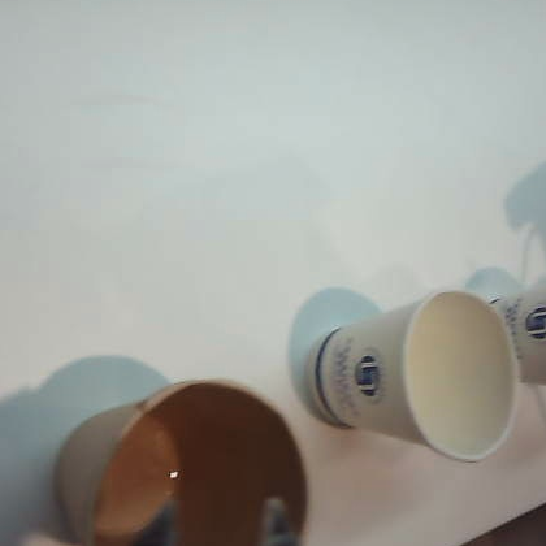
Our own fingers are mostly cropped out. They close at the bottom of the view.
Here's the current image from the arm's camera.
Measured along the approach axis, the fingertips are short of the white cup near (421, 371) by 16.4 cm.
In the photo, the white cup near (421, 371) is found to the right of the gripper.
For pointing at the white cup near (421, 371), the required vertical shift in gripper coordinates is down.
